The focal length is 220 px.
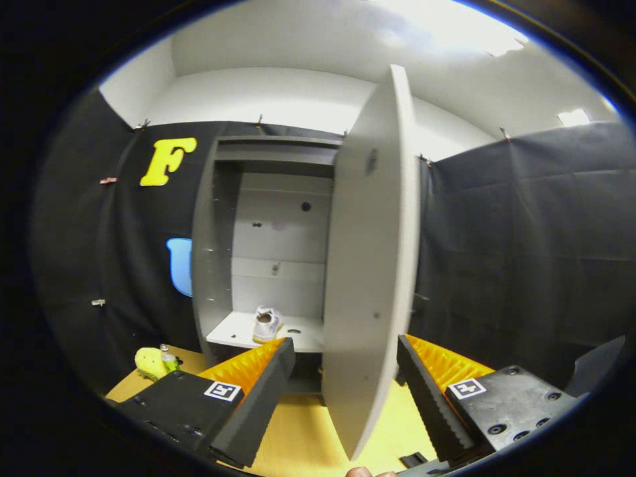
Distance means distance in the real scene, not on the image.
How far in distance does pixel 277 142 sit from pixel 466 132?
166.0 centimetres

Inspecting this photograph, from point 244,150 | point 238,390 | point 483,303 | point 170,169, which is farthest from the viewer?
point 170,169

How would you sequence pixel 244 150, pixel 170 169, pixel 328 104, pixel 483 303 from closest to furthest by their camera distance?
pixel 244 150
pixel 483 303
pixel 170 169
pixel 328 104

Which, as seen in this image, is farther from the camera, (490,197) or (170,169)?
(170,169)

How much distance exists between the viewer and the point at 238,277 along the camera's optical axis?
77.1 cm

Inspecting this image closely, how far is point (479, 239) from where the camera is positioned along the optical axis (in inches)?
27.81

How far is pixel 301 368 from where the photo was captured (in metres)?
0.62

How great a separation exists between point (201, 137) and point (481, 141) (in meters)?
2.05

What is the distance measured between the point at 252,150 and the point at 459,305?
0.99 meters

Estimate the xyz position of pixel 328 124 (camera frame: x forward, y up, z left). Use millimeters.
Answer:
(1043, 721, -37)

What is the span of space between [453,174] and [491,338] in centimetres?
88.4

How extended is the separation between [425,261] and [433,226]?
0.21m

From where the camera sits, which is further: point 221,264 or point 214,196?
point 221,264

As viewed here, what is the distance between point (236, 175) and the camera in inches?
28.65

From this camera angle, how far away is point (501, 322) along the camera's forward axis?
1.700 ft

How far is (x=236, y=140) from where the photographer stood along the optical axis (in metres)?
0.48

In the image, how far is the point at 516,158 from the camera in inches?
21.34

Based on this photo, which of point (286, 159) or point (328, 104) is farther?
point (328, 104)

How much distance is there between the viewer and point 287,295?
781 mm

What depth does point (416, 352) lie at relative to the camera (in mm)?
104

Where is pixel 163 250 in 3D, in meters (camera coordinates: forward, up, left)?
(0.811, -0.050, 0.711)

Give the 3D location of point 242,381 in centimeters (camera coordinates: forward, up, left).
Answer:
(8.3, -8.2, 4.2)

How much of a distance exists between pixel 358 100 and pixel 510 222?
1.18m
